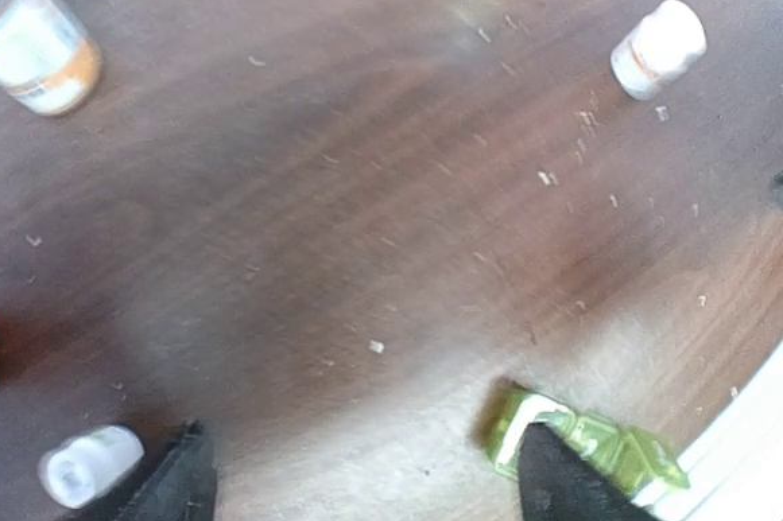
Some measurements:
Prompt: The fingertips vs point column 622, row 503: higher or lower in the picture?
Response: Higher.

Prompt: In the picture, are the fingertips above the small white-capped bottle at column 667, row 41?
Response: No.

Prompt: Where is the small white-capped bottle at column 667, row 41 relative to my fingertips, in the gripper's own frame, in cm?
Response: Right 16.1 cm / up 9.2 cm / forward 15.5 cm.

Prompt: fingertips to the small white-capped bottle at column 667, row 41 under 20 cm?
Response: No.

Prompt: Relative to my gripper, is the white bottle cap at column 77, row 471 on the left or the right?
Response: Left.

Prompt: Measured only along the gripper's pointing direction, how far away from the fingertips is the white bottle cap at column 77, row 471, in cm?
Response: 2.0 cm.

